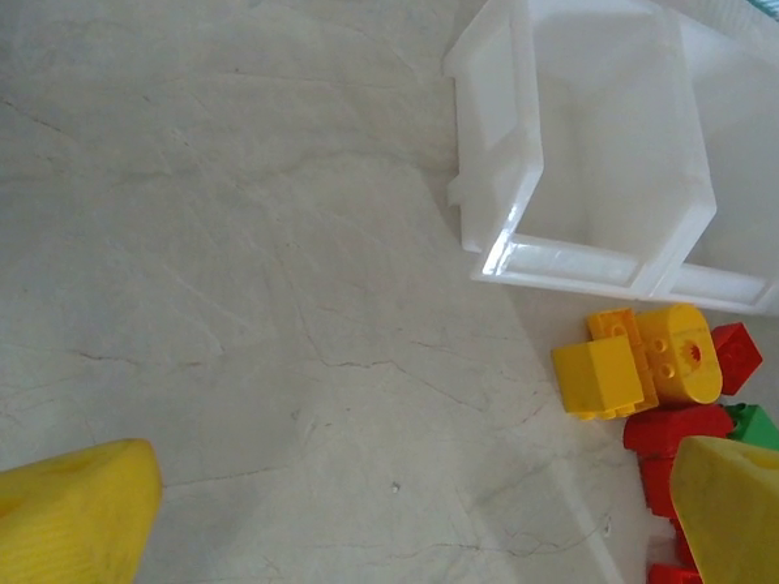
Which way do you tap the yellow brick seen at [598, 381], right or left in this view, to open the gap between it and the red studded plastic brick seen at [737, 355]? left
If the red studded plastic brick seen at [737, 355] were moved to the other side of the yellow brick seen at [598, 381], which way would it travel in the picture, right or left? left
